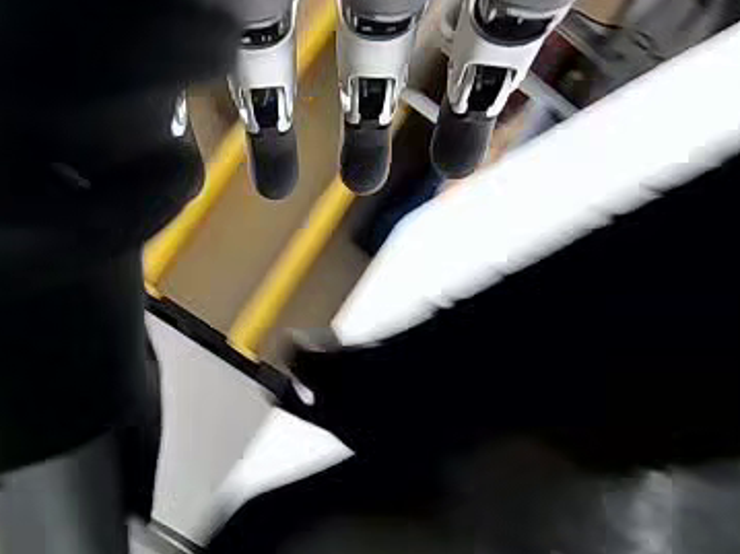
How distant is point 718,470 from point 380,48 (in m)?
0.11

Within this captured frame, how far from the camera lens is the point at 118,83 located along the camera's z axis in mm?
51

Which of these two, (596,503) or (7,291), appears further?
(596,503)

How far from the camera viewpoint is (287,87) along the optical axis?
0.477 feet

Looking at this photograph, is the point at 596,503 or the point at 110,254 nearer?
the point at 110,254

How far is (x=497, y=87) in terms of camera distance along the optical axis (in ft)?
0.47

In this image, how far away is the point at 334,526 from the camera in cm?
12.8

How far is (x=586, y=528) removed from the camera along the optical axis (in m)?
0.11

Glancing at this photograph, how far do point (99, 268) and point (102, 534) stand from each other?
0.03m

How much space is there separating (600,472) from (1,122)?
8.7 centimetres

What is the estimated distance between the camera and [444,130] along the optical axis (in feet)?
0.54

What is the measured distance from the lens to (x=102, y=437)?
0.06 m

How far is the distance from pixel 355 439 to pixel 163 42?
0.10 m

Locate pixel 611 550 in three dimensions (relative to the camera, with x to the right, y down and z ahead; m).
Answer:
(0.040, 0.046, 0.107)

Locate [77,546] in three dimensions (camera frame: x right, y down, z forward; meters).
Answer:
(-0.032, 0.030, 0.065)

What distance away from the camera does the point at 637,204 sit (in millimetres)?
119

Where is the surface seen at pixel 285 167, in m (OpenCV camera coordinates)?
(-0.024, -0.030, 0.171)

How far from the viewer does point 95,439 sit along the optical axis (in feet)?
0.20
